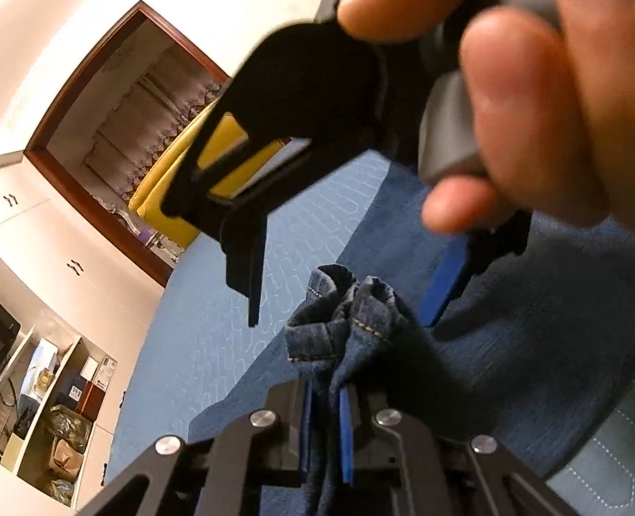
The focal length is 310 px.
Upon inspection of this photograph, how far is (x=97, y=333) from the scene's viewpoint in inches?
60.58

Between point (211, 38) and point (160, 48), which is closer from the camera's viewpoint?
point (211, 38)

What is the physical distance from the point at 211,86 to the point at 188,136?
7.488ft

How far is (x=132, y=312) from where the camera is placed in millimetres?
1941

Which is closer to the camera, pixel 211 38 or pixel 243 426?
pixel 243 426

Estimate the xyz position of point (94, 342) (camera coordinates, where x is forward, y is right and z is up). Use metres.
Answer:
(1.467, -1.357, -0.474)

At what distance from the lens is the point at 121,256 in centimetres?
223.7

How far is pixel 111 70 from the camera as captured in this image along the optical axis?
7.933ft

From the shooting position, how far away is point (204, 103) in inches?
124.85

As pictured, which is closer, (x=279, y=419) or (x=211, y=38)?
(x=279, y=419)

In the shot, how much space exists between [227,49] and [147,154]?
2.080 meters

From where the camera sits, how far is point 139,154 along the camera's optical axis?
325.9 centimetres

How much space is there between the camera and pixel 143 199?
1451 mm

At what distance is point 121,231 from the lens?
7.454 ft

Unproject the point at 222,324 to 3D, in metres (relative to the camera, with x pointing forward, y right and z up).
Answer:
(0.478, -0.154, -0.105)

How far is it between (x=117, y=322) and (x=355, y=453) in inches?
86.58

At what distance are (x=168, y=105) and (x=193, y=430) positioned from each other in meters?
3.827
